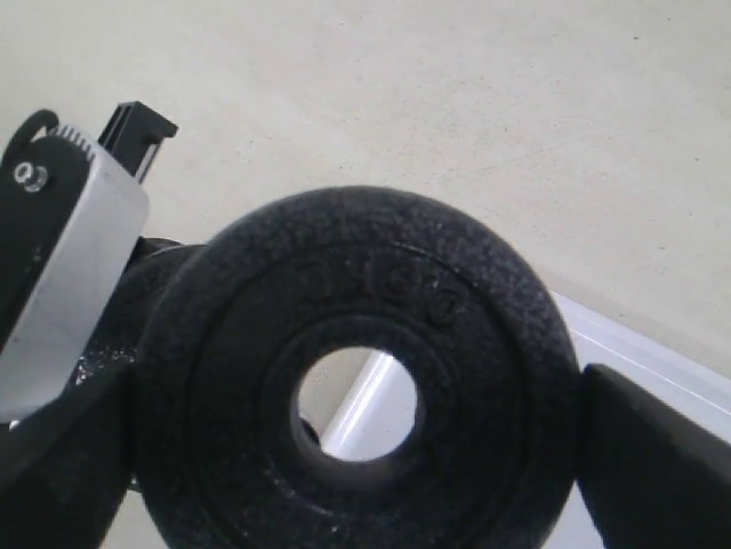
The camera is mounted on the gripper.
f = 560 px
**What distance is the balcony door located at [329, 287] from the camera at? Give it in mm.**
No balcony door in view.

**Where in the image can you see a black plate?**
[457, 332]

